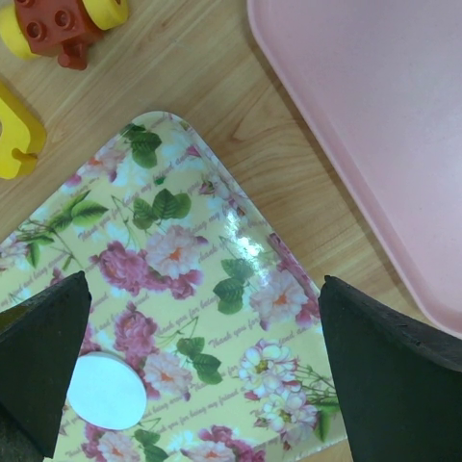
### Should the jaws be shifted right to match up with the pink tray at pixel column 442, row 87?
Yes.

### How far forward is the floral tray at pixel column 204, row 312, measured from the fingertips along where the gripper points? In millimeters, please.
40 mm in the pointing direction.

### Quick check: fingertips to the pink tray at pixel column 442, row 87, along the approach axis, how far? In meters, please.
0.094 m along the approach axis.

